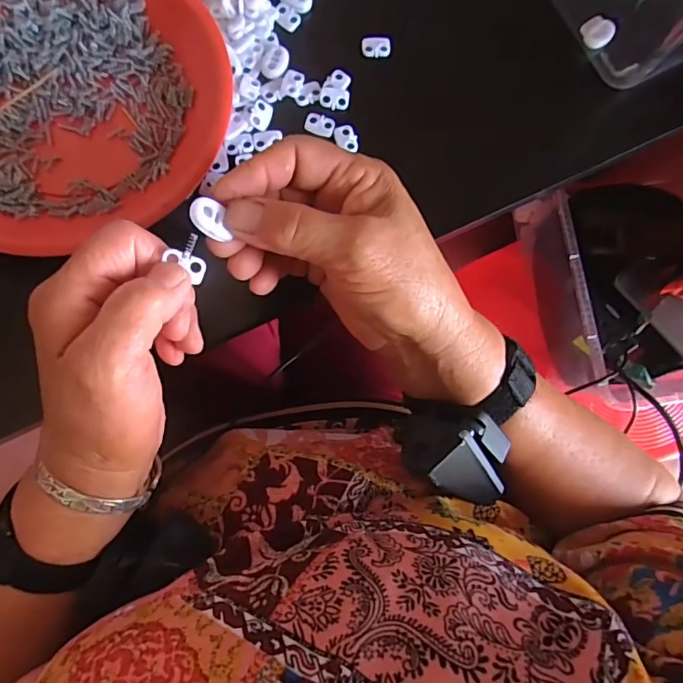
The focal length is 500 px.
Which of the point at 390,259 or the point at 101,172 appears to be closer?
the point at 390,259

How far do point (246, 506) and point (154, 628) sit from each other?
8.6 cm

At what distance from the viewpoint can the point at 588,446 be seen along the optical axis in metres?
0.281

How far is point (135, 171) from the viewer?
306 mm

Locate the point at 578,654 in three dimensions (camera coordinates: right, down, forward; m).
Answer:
(0.084, 0.111, 0.176)

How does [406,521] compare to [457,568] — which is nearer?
[457,568]

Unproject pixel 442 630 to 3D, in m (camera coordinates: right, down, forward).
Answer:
(0.037, 0.105, 0.180)

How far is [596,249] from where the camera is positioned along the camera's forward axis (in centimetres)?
57.5

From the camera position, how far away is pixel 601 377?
450mm

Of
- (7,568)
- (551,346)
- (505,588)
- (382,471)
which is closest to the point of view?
(505,588)

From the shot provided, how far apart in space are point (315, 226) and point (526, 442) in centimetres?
16.3

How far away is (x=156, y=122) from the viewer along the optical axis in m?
0.308

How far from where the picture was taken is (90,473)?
0.668 ft

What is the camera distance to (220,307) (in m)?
0.292

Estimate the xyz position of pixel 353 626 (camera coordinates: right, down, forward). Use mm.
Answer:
(5, 106, 184)

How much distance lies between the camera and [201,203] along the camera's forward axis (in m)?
0.213

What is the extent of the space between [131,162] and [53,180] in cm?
4.7

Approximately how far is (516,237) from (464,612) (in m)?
0.521

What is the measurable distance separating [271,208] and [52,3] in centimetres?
23.0

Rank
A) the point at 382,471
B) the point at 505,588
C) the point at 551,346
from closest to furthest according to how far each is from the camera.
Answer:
the point at 505,588, the point at 382,471, the point at 551,346

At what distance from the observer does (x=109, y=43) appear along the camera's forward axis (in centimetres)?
31.1

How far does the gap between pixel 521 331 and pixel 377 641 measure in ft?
1.641
